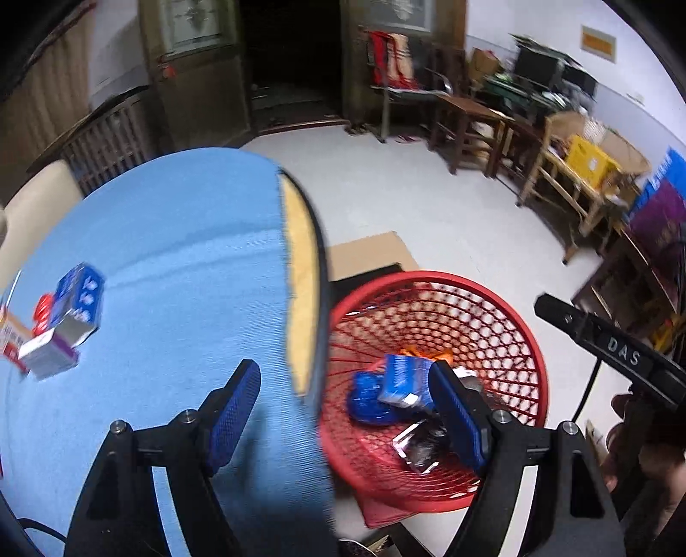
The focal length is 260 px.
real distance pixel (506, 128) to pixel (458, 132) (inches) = 13.4
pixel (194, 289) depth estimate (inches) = 8.3
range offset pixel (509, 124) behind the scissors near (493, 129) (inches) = Not in this picture
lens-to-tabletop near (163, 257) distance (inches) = 9.5
